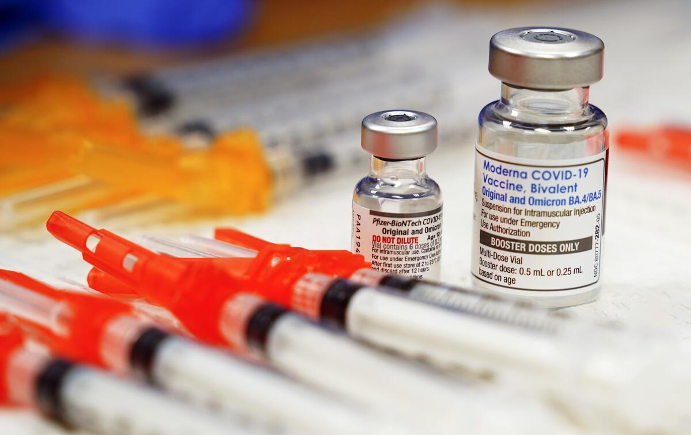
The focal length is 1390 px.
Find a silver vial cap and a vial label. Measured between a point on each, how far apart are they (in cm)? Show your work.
Silver vial cap: at (546, 57), depth ≈ 24.1 cm
Vial label: at (538, 221), depth ≈ 25.2 cm
Difference in the image plane ≈ 2.9 cm
Depth difference = 25.2 − 24.1 = 1.1 cm
Distance = √(difference in the image plane² + depth difference²) = √(2.9² + 1.1²) = 3.1 cm
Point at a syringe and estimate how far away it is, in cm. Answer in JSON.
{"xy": [398, 315], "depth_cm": 23.0}
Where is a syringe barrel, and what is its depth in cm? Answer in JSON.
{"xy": [334, 361], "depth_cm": 22.2}
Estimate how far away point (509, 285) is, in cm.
25.8
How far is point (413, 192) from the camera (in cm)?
25.9
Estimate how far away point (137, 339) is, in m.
0.225
